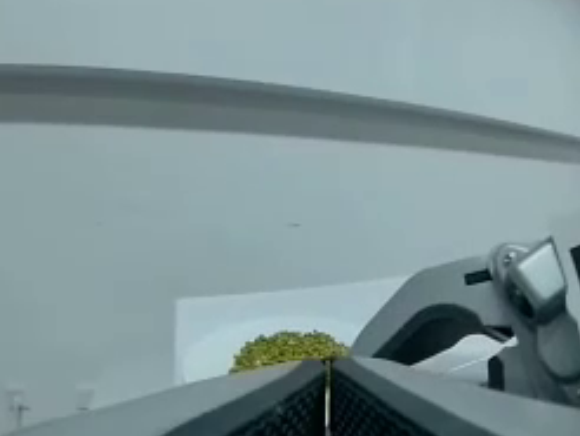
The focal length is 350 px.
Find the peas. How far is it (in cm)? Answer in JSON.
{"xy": [286, 349], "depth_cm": 25.5}
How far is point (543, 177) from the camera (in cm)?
204.7
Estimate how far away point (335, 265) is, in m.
1.431
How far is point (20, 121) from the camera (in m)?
0.931
